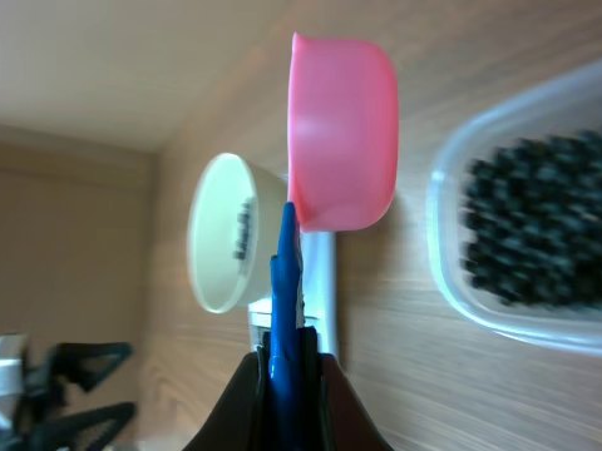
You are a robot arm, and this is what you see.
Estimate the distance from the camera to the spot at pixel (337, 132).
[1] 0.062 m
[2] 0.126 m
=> [2] 0.126 m
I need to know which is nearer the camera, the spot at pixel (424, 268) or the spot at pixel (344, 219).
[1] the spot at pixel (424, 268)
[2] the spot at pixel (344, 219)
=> [2] the spot at pixel (344, 219)
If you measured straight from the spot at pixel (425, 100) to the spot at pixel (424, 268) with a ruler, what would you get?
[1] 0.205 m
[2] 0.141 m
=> [2] 0.141 m
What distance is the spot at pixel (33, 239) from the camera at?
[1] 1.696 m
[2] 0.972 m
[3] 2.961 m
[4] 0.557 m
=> [2] 0.972 m
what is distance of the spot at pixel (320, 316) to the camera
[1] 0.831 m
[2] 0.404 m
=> [2] 0.404 m
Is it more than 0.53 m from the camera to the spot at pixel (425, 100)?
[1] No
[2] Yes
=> [1] No
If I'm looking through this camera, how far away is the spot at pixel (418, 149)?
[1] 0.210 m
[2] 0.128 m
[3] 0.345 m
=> [3] 0.345 m
